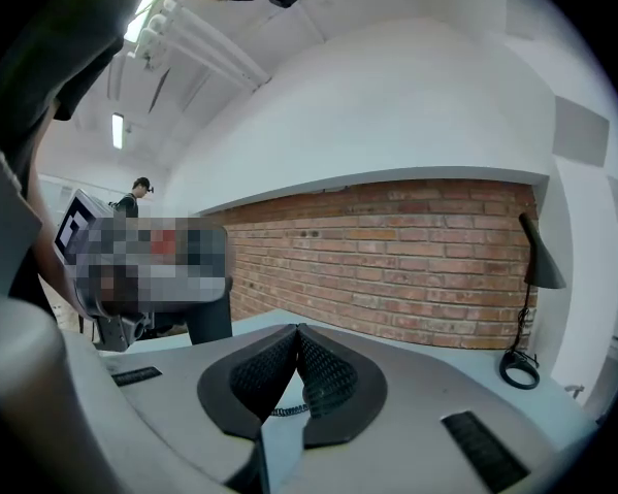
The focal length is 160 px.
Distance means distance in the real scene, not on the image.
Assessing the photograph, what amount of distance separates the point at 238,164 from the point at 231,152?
10.46 inches

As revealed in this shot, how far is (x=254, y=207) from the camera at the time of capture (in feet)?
3.615

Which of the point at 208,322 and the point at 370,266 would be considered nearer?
the point at 208,322

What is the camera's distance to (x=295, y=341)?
9.9 cm

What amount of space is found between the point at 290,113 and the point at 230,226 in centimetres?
99.3

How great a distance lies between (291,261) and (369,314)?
489mm

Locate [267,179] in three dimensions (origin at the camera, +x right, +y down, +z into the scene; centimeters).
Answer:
(-24.0, -39.6, 84.9)

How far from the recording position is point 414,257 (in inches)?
22.34

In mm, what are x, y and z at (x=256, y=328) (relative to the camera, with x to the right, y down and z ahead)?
(-221, 350, 597)

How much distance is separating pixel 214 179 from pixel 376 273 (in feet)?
4.995

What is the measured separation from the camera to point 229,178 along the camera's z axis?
108.9cm

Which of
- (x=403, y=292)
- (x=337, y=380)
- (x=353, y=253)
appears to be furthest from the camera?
(x=353, y=253)

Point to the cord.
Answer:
[281,412]

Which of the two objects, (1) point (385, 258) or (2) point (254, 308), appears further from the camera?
(2) point (254, 308)

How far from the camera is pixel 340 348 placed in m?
0.077

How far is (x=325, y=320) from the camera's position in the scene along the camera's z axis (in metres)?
0.729

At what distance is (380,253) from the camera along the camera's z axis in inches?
25.21

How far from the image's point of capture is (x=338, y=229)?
75.0 centimetres
